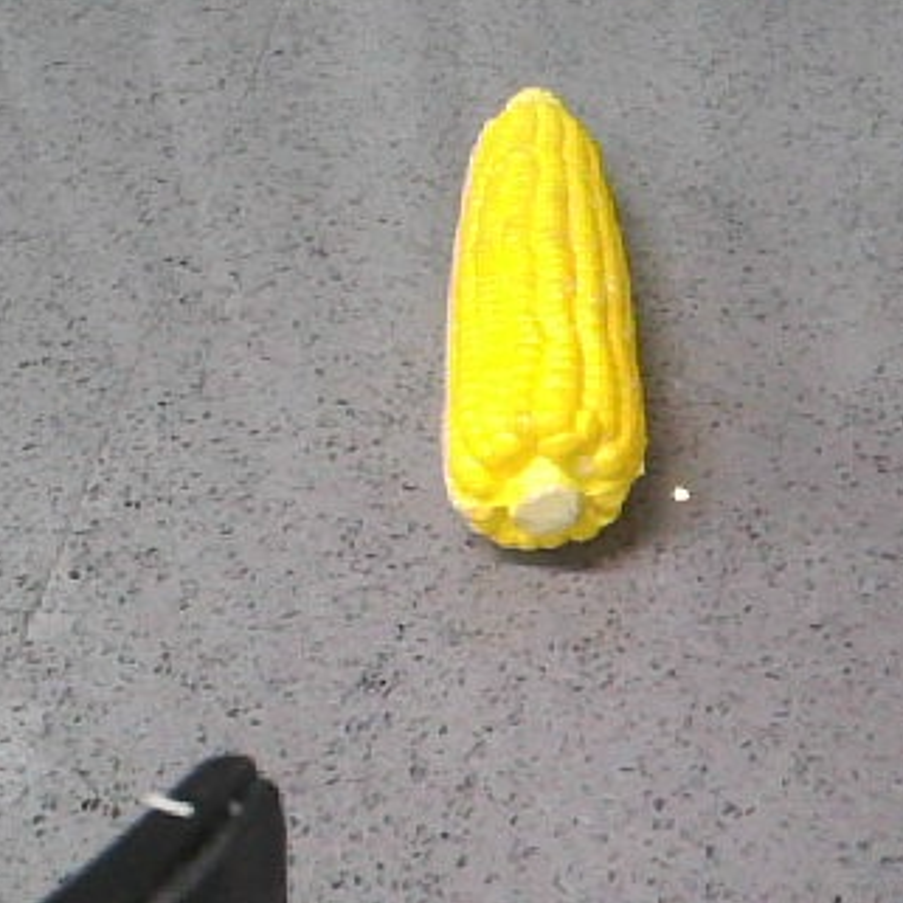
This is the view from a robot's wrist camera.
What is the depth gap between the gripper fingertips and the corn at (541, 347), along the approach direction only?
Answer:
21.6 centimetres.
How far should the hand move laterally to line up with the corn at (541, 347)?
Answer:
1.8 centimetres to the left.
